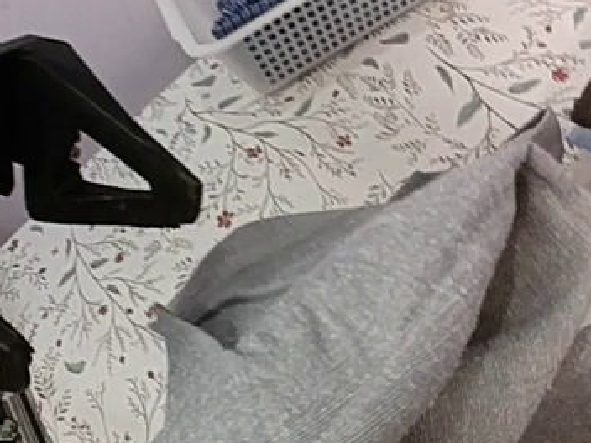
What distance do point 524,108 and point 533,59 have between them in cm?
5.9

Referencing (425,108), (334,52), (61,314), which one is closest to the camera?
(425,108)

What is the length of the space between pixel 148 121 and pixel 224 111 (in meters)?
0.105

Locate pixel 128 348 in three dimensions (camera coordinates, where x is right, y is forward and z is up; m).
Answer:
(-0.142, 0.470, -0.110)

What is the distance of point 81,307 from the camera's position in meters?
0.517

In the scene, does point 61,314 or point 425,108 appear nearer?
point 425,108

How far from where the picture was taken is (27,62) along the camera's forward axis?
16.8 cm

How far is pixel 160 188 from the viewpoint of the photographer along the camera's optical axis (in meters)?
0.171

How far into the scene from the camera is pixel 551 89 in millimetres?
442

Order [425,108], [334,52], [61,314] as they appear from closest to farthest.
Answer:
[425,108]
[61,314]
[334,52]

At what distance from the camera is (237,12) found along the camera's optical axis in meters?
0.474

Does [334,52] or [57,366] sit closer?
[57,366]

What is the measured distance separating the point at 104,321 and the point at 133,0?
394 millimetres

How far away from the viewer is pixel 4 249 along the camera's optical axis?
621mm

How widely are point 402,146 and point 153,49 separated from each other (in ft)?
1.266

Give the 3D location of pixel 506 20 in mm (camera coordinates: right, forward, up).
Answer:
(206, 504, 188)

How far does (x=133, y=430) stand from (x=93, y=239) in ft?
0.730

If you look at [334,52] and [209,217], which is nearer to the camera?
[209,217]

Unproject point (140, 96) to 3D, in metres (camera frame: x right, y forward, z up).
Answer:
(-0.202, 0.716, 0.163)

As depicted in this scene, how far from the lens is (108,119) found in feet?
0.547

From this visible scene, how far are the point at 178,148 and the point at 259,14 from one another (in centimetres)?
18.1

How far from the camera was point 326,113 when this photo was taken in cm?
53.1

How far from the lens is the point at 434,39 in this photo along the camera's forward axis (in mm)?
529
